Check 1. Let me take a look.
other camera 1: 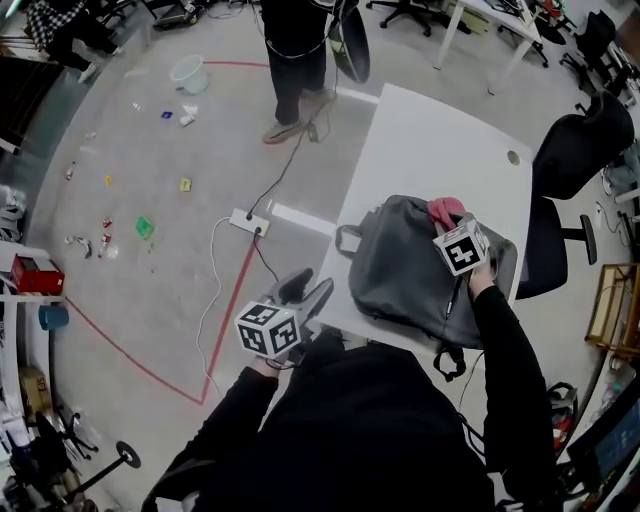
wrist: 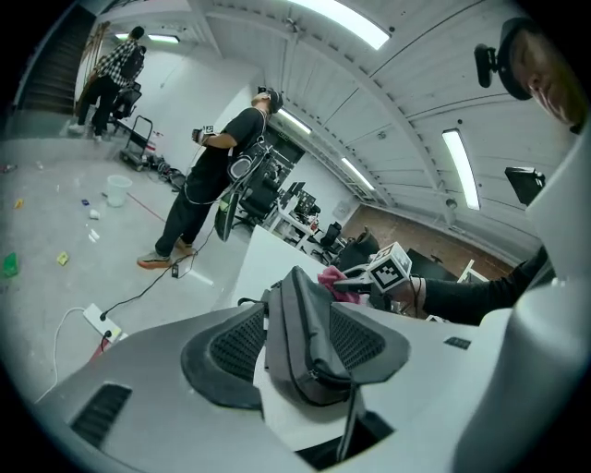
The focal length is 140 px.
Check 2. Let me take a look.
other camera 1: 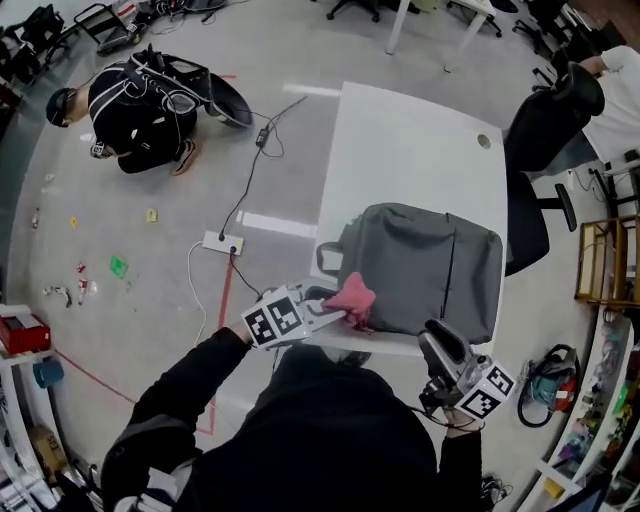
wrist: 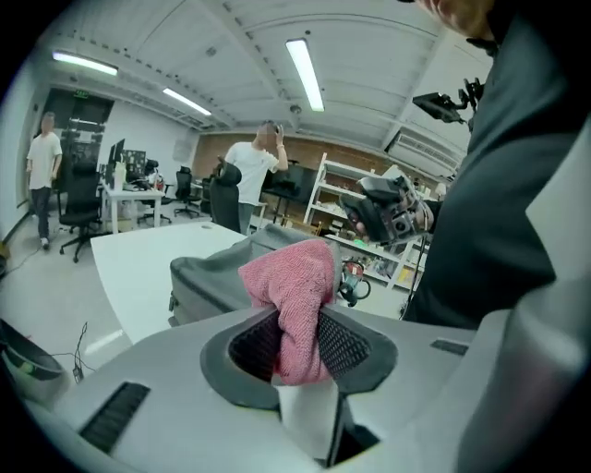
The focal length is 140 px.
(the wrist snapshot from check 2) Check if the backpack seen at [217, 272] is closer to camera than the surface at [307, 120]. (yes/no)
yes

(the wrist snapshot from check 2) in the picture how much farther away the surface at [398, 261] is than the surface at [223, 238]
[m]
1.7 m

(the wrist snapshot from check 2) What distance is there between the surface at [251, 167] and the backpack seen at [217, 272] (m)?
1.3 m

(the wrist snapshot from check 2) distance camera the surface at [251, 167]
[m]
1.2 m

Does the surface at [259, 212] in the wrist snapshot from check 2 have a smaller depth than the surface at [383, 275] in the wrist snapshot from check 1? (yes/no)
no

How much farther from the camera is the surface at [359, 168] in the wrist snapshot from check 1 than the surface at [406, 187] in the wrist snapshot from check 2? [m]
3.3 m

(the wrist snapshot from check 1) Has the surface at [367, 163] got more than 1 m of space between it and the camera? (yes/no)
yes

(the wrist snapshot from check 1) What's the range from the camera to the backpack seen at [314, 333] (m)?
0.2 m

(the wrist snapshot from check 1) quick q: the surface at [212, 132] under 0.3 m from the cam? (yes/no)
no

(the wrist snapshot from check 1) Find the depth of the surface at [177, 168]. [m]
2.1 m

